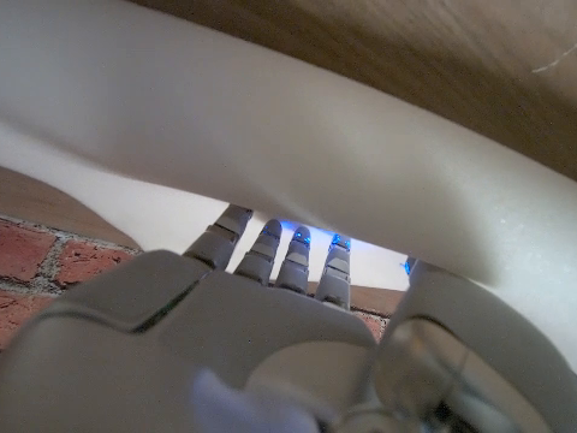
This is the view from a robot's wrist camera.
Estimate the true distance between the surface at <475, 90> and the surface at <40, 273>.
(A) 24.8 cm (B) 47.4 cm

(B) 47.4 cm

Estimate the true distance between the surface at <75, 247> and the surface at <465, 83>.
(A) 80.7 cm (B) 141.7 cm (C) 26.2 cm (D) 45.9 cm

(D) 45.9 cm

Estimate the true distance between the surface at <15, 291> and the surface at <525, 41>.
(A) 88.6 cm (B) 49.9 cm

(B) 49.9 cm

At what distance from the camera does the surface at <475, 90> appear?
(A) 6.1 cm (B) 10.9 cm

(B) 10.9 cm

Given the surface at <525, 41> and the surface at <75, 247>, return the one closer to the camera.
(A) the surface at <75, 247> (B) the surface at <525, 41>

(B) the surface at <525, 41>

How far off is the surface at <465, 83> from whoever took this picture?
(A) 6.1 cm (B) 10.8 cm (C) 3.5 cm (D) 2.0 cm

(B) 10.8 cm

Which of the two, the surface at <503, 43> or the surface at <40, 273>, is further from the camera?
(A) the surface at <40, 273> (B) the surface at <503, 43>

(A) the surface at <40, 273>

